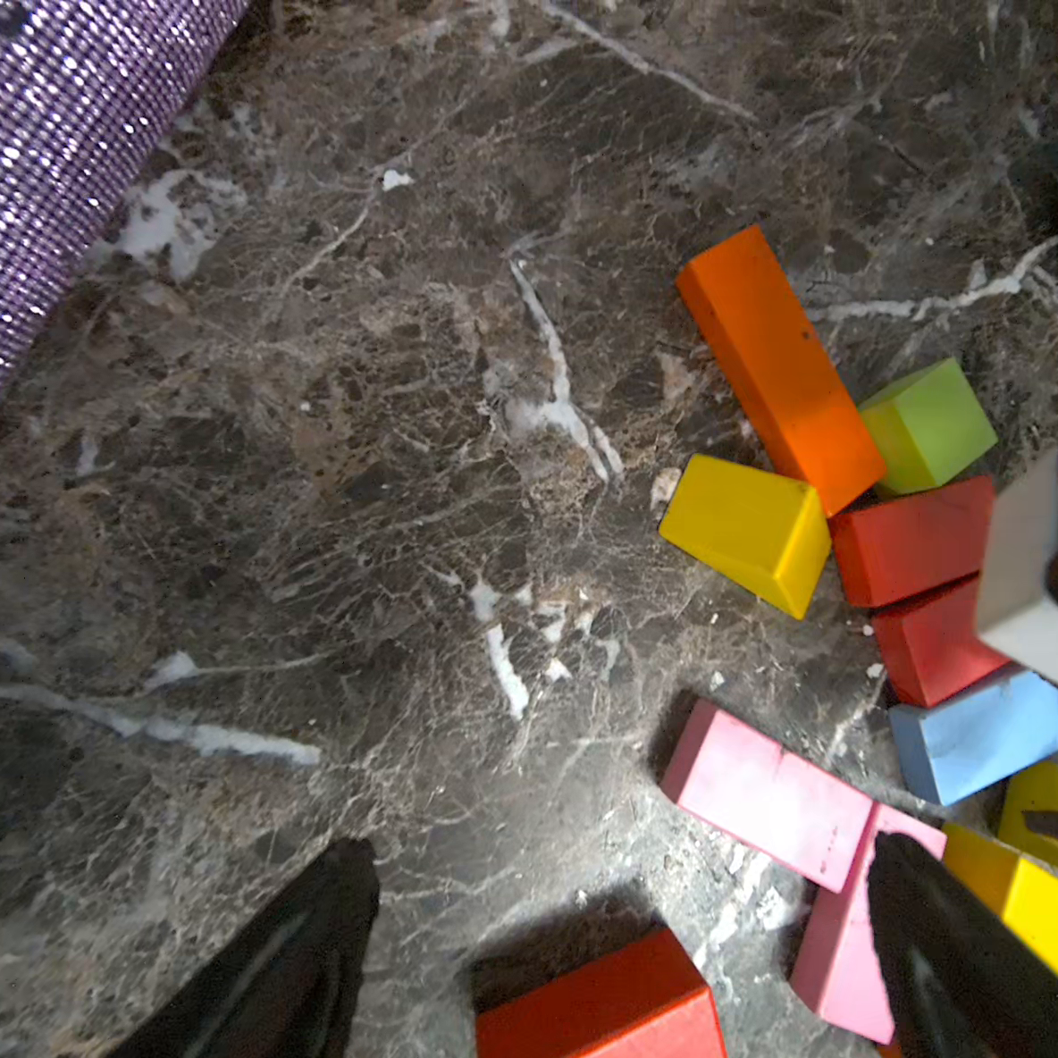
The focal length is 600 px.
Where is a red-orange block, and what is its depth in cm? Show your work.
Pixel: (737, 292)
Edges: (713, 248), (850, 501)
Apparent size = sqrt((850 - 713)**2 + (501 - 248)**2) = 288 px
Real size ~ 8.7 cm
Depth = focal length * real size / apparent size = 600 * 8.7 / 288 = 18.1 cm
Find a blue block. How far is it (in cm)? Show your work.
Pixel: (963, 743)
Edges: (968, 690), (997, 781)
Apparent size = sqrt((997 - 968)**2 + (781 - 690)**2) = 96 px
Real size ~ 3.0 cm
Depth = focal length * real size / apparent size = 600 * 3.0 / 96 = 18.8 cm
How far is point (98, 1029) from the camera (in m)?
0.142
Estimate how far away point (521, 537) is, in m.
0.179
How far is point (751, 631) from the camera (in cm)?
19.5
